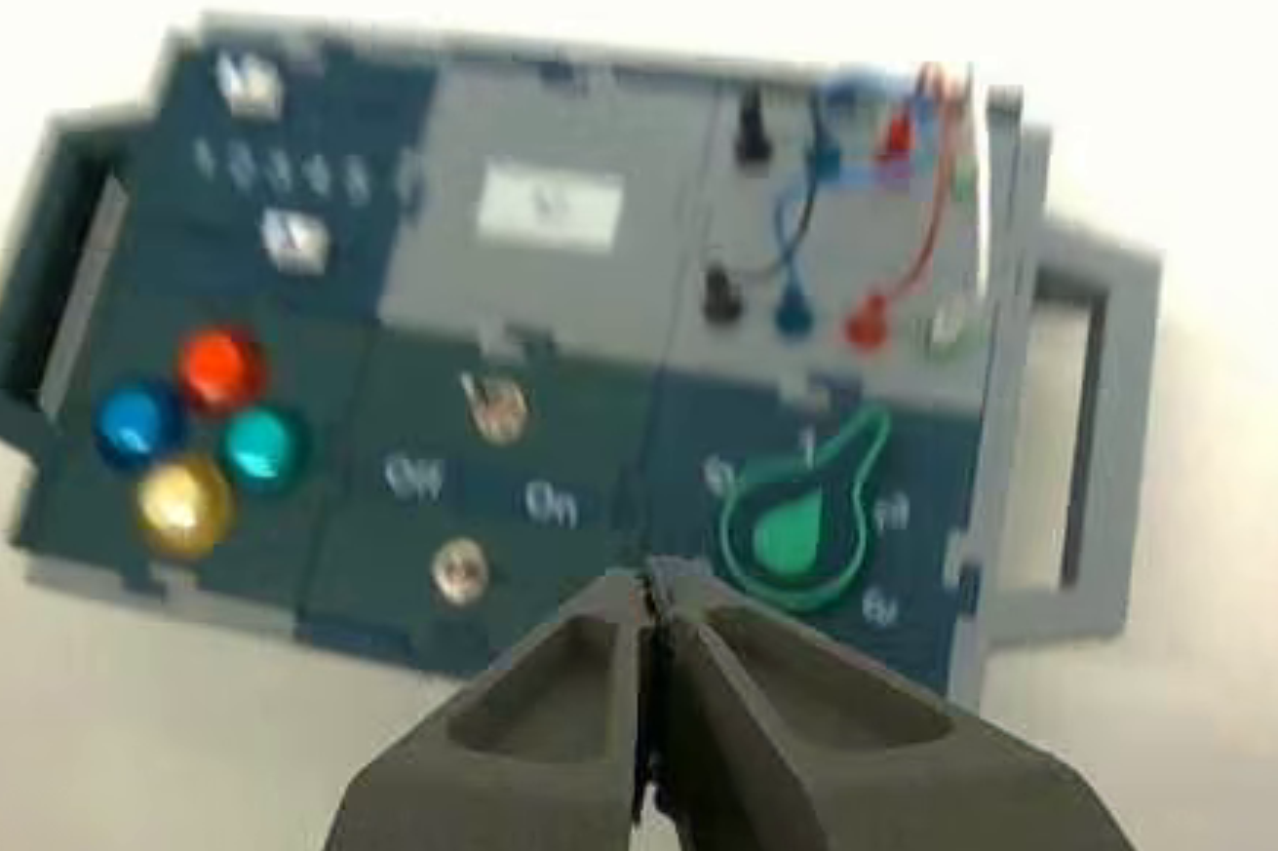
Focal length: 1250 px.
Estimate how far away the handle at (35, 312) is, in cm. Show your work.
Physical size ≈ 12.2 cm
Endpoints: (0, 441), (87, 125)
Apparent size = sqrt((87 - 0)^2 + (441 - 125)^2) = 328 px
Distance = focal length * physical size / apparent size = 1250 * 12.2 / 328 = 46.5 cm
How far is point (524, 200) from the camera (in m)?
0.428
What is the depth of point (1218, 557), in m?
0.437
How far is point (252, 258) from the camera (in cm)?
43.7
